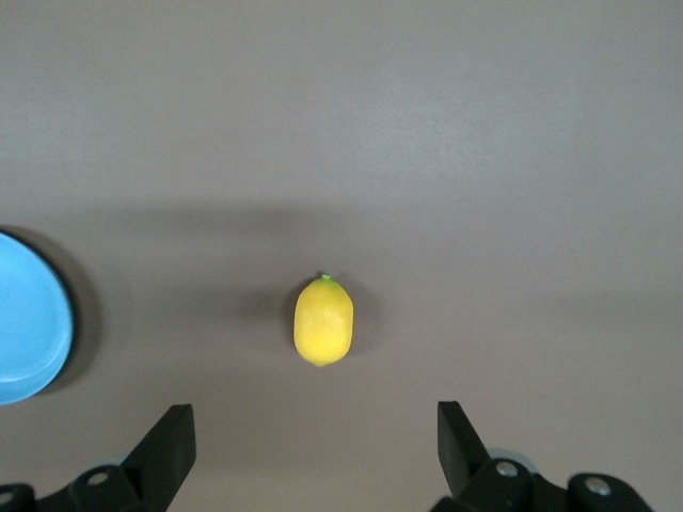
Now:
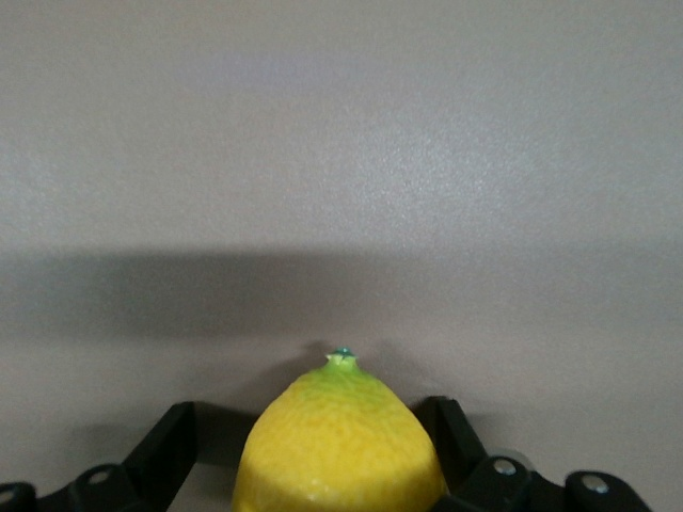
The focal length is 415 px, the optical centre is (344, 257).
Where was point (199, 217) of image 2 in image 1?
[284, 228]
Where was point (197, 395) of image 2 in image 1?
[283, 284]
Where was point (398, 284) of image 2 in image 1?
[348, 251]
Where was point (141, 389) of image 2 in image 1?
[265, 282]
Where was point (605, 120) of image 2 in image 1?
[418, 199]
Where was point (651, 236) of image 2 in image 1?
[433, 238]
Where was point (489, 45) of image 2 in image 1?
[380, 174]
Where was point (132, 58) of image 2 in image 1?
[264, 176]
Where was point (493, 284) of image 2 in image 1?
[379, 252]
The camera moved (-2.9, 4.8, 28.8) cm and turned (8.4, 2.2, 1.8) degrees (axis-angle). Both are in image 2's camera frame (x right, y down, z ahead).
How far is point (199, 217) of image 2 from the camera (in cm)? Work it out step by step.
In image 1: (284, 228)
Lens distortion: small
With the camera's turn undone = (284, 228) rotated by (-8.4, -2.2, -1.8) degrees = (268, 291)
Parallax in y = 291 - 217 = 74 px
Pixels from centre = 291 - 257 = 34 px
Depth = (focal length × move down - pixels from centre × move ahead) / parallax = (415 × 4.8 - 34 × 28.8) / 74 = (1992 - 979.2) / 74 = 1012.8 / 74 = 13.7 cm
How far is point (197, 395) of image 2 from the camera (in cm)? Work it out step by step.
In image 1: (283, 284)
Lens distortion: small
With the camera's turn undone = (283, 284) rotated by (-8.4, -2.2, -1.8) degrees = (267, 349)
Parallax in x = 267 - 197 = 70 px
Pixels from centre = 267 - 344 = -77 px
Depth = (focal length × move right - pixels from centre × move ahead) / parallax = (415 × (-2.9) - (-77) × 28.8) / 70 = (-1203.5 - (-2217.6)) / 70 = 1014.1 / 70 = 14.5 cm
